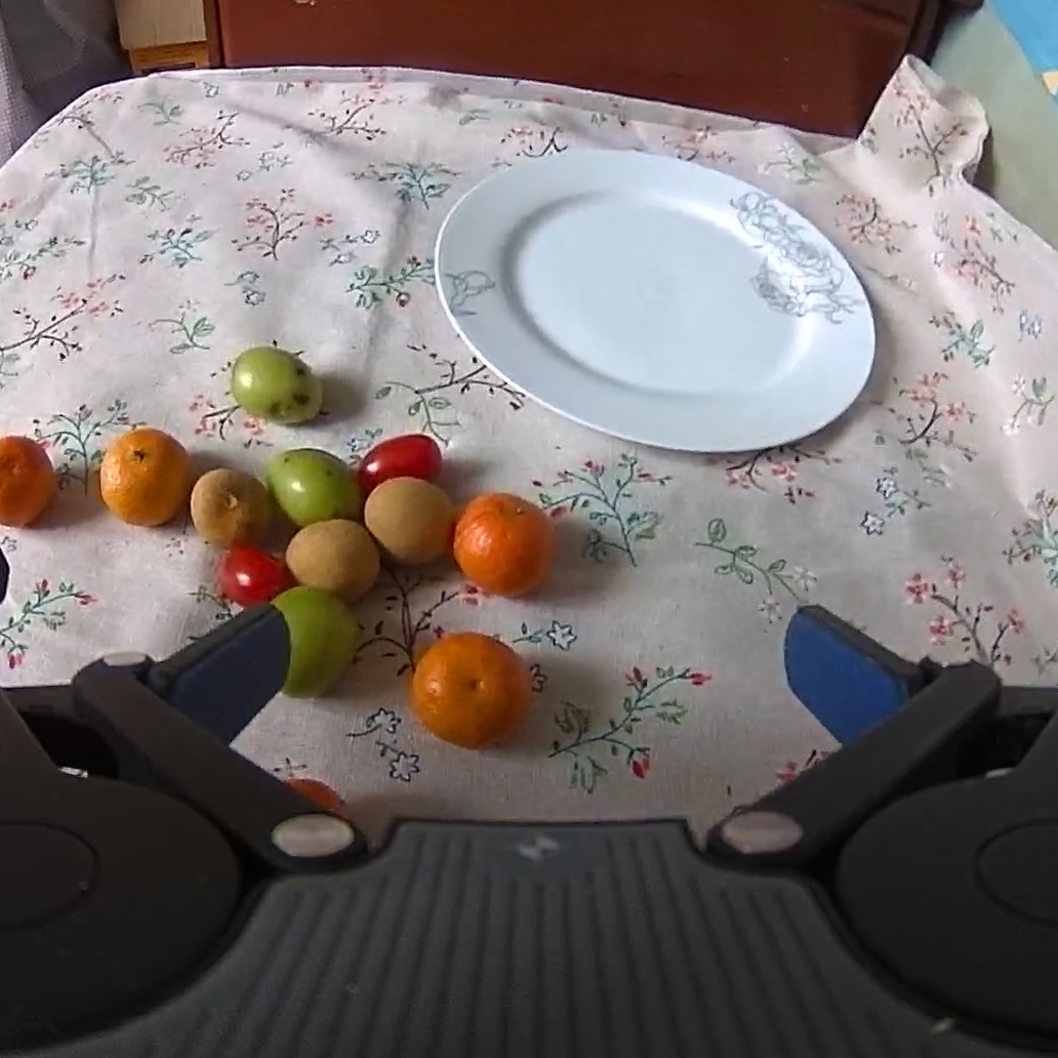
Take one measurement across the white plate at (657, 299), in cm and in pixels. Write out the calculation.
Actual size ~ 20.3 cm
Edges: (440, 232), (870, 368)
Size in the image = sqrt((870 - 440)**2 + (368 - 232)**2) = 451 px
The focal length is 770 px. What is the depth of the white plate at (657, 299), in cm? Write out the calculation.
Distance from the camera = focal length * actual size / size in the image = 770 * 20.3 / 451 = 34.7 cm
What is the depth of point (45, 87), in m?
0.506
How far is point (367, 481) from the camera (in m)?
0.250
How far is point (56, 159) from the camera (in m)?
0.384
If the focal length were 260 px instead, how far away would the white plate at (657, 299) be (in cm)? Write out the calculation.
Distance from the camera = focal length * actual size / size in the image = 260 * 20.3 / 451 = 11.7 cm
